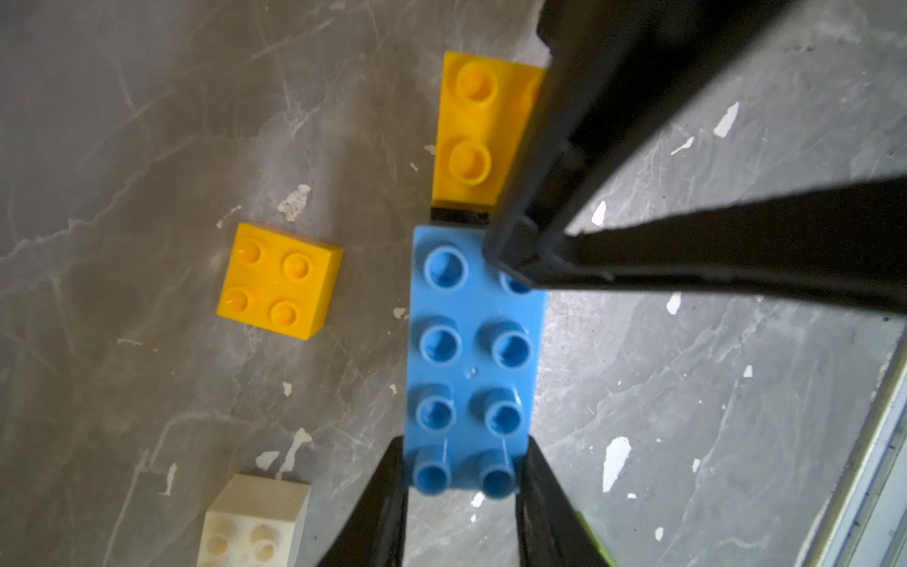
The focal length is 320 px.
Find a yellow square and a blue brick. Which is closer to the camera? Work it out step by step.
Yellow square: at (281, 272), depth ≈ 10.8 cm
Blue brick: at (476, 317), depth ≈ 7.4 cm
Compare the depths: 7.4 < 10.8
Closer to the camera: blue brick
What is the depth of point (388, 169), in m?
0.128
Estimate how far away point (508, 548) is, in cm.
15.0
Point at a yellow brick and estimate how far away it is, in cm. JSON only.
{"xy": [489, 89], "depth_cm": 7.1}
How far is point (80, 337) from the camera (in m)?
0.122
